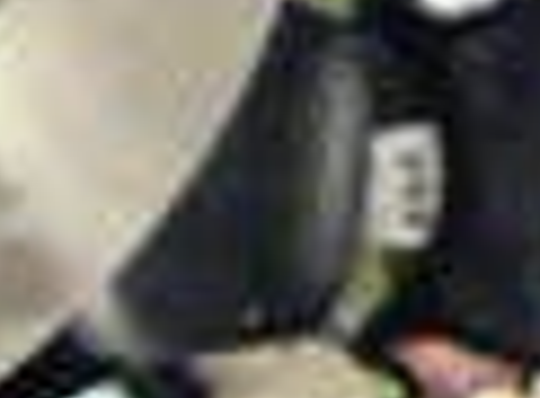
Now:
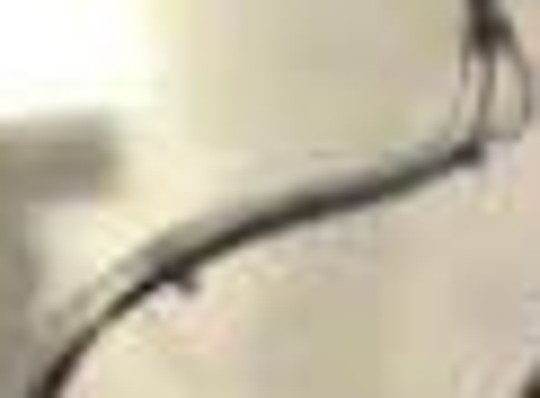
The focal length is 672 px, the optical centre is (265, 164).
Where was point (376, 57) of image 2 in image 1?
out of view
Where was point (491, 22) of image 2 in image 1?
out of view
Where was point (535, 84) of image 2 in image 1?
out of view
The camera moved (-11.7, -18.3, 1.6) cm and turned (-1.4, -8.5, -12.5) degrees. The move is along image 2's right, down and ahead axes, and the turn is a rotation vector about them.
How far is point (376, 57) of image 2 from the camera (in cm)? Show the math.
In image 1: out of view, so can't triangulate
Depth by eye ≈ 34.9 cm
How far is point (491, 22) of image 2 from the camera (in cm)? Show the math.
In image 1: out of view, so can't triangulate
Depth by eye ≈ 36.1 cm
